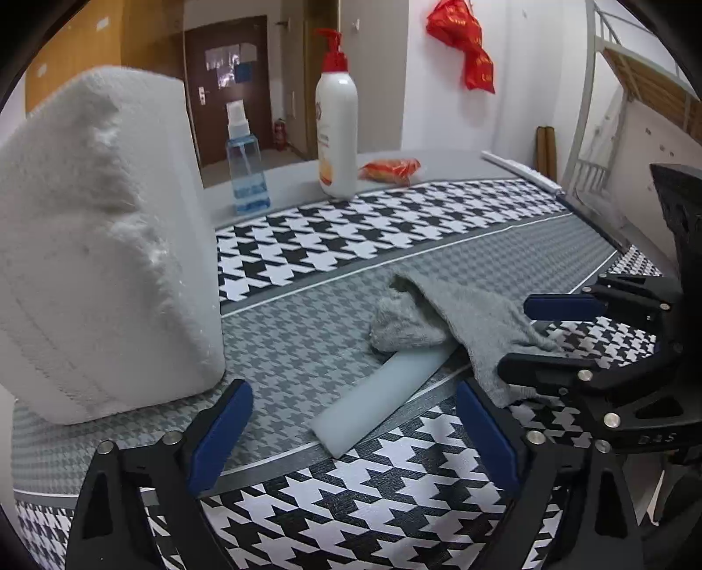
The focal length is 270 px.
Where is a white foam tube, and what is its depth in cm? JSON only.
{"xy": [376, 397], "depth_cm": 12.6}
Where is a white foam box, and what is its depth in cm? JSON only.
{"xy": [123, 325], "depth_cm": 8.0}
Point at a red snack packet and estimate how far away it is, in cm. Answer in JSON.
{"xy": [391, 171], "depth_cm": 31.7}
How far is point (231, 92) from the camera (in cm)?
233.1
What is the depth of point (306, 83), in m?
1.895
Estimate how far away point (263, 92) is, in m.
2.516
